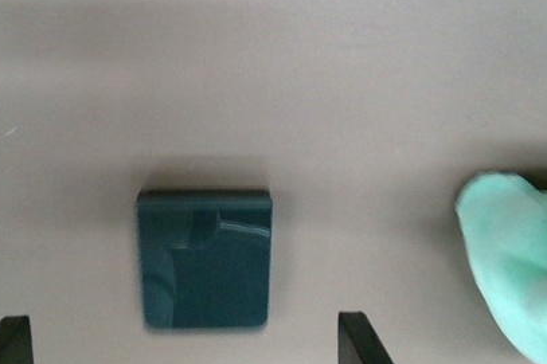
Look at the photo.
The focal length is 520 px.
Q: From this vantage point, how far off is the phone? Reply in plain English.
A: The picture puts the phone at a depth of 277 mm.
Q: I need the width of the phone. Reply in plain English.
A: A grasp on the phone requires a jaw opening of about 69 mm.
